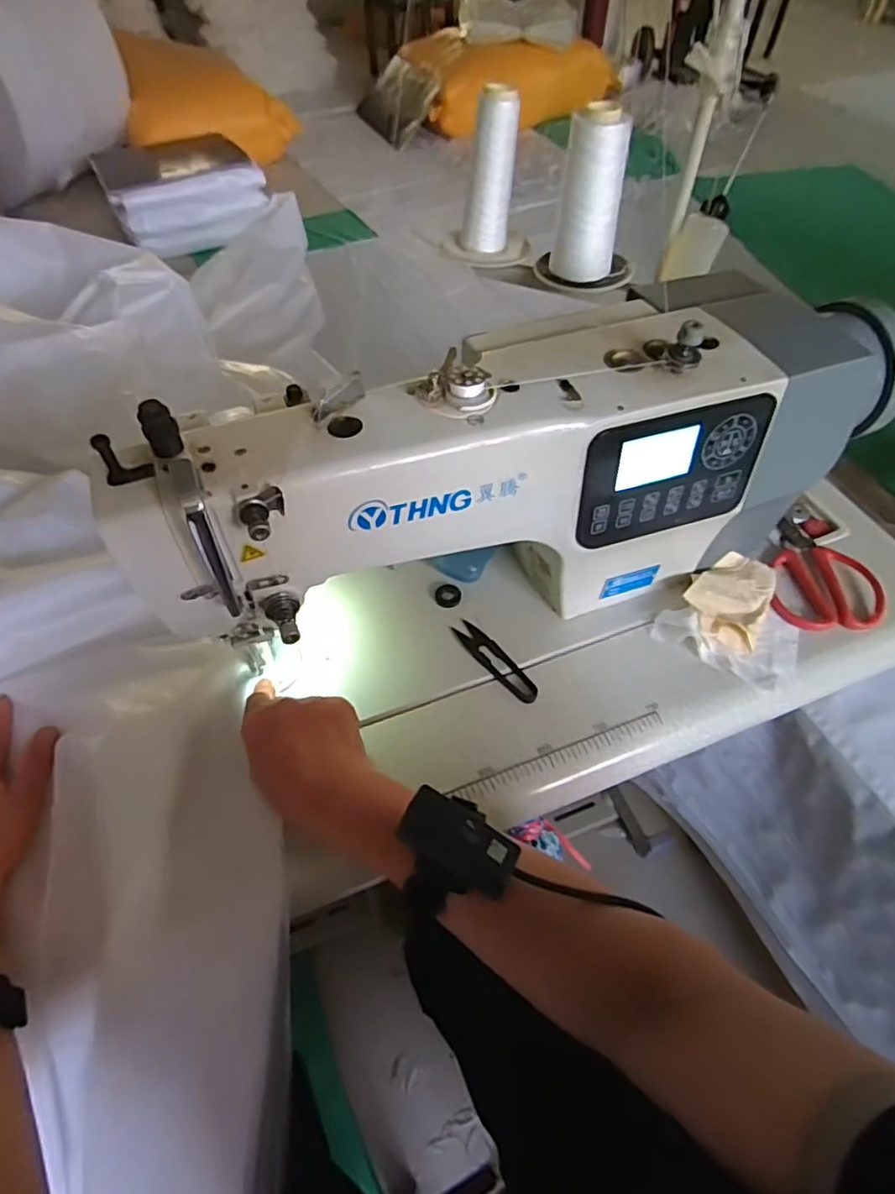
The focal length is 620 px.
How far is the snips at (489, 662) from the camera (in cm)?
54.6
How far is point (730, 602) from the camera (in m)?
0.57
